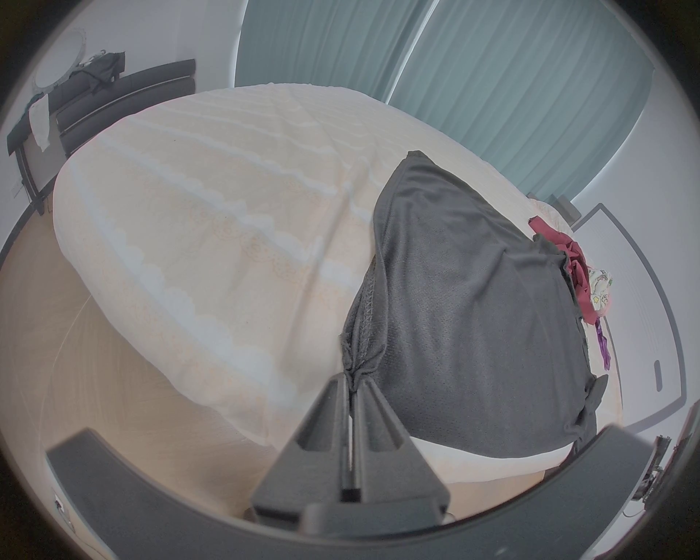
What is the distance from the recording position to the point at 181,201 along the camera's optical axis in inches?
4.52

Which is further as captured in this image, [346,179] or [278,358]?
[346,179]

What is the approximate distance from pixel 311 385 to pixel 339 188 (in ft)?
0.558

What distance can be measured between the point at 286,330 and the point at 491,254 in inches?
9.27

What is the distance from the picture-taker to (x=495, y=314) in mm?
152

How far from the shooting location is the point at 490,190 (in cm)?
46.2

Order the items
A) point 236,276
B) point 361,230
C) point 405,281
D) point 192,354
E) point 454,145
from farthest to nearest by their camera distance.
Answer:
point 454,145, point 361,230, point 405,281, point 236,276, point 192,354

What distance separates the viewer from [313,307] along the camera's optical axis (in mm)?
110

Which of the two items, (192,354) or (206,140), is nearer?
(192,354)

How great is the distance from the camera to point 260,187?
0.148m

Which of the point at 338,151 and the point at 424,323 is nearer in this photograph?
the point at 424,323

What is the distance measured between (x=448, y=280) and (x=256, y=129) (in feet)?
1.033

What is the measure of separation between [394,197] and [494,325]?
16.4cm

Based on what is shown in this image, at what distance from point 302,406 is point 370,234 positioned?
132mm

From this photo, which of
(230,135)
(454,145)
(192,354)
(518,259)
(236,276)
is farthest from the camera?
(454,145)

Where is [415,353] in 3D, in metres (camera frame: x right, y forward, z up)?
(0.040, 0.108, -0.045)

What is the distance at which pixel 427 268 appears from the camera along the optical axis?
14.9 cm

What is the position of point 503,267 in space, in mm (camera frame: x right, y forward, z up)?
(195, 198, 15)

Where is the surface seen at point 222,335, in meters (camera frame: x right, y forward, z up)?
(-0.066, 0.086, -0.029)

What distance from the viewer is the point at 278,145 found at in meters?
0.199

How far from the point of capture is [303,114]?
0.937ft

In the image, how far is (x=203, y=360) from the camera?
0.080 meters
